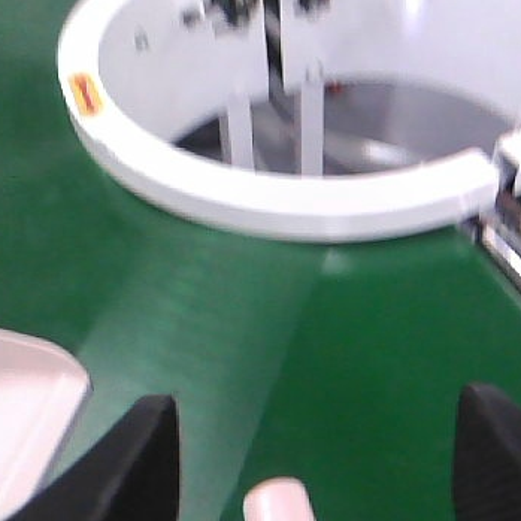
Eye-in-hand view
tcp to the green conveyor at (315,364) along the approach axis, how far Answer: 38.9 centimeters
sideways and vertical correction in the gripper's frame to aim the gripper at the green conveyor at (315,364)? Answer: Right by 0.6 centimeters, down by 20.5 centimeters
